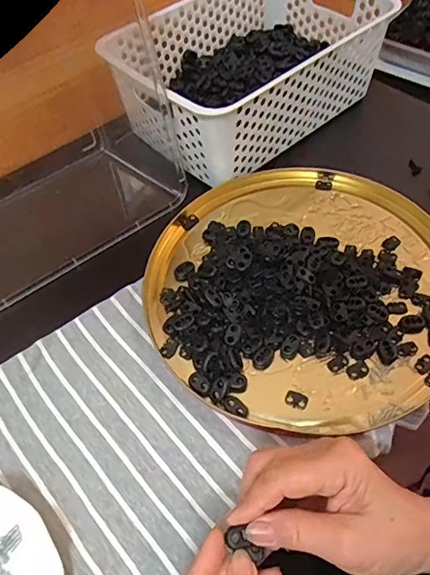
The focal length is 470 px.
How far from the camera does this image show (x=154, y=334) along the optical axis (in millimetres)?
430

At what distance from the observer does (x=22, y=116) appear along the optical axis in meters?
0.577

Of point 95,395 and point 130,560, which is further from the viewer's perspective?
point 95,395

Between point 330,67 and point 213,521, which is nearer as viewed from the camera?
point 213,521

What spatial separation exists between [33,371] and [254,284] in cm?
21.1

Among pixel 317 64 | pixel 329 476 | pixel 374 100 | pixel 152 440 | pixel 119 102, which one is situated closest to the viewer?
pixel 329 476

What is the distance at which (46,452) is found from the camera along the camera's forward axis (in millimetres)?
372

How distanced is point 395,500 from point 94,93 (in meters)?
0.542

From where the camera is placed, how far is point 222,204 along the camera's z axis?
1.706 feet

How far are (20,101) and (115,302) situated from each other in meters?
0.295

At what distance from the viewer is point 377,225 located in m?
0.490

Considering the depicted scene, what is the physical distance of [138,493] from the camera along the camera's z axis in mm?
347

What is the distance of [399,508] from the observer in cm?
26.0

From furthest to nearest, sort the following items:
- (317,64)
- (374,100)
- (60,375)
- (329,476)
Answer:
(374,100), (317,64), (60,375), (329,476)

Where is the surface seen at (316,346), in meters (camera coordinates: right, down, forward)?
(0.089, 0.052, 0.406)

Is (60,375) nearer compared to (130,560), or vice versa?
(130,560)

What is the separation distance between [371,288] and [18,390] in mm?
327

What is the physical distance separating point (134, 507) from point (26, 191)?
39.1 centimetres

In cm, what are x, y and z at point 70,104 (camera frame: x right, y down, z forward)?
(-17.6, -22.1, 58.5)

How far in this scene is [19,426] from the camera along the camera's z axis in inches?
15.22

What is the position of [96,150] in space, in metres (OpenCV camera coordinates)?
(-0.146, -0.170, 0.594)

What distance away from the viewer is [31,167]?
0.590 m

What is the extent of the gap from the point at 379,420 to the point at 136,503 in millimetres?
197
